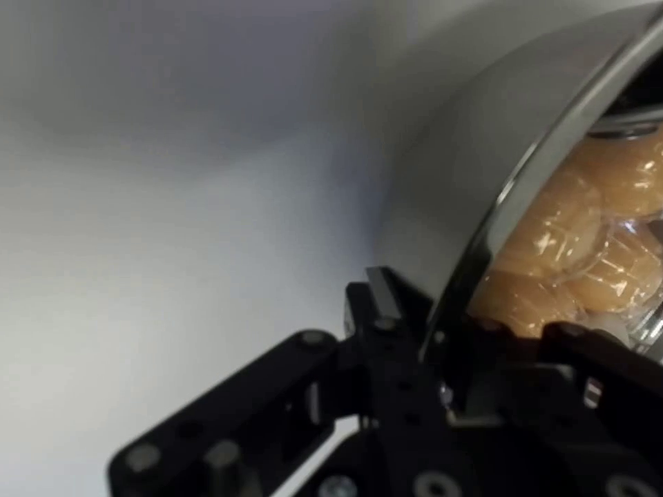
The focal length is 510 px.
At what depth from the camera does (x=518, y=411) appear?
0.093 m

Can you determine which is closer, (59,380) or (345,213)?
(59,380)

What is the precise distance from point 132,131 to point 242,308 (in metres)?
0.104

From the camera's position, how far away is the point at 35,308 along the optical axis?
0.680 ft

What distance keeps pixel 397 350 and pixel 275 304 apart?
0.160m

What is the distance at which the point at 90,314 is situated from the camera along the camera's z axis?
22.0cm

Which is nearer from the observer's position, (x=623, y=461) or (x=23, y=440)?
(x=623, y=461)

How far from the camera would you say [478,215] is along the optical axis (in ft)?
0.407

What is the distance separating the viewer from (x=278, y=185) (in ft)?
0.808

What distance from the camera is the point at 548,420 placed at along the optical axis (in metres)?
0.092

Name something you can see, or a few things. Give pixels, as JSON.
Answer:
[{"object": "bowl", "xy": [442, 172]}]

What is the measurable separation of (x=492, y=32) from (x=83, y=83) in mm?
209

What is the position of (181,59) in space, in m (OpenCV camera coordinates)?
(-0.062, -0.078, 0.205)

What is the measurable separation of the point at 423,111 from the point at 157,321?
0.571ft

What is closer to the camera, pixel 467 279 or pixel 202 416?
pixel 202 416

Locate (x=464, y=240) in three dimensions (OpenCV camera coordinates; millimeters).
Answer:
(32, -2, 126)

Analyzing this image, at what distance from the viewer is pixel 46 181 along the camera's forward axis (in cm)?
19.4

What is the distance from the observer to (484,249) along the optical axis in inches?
4.88
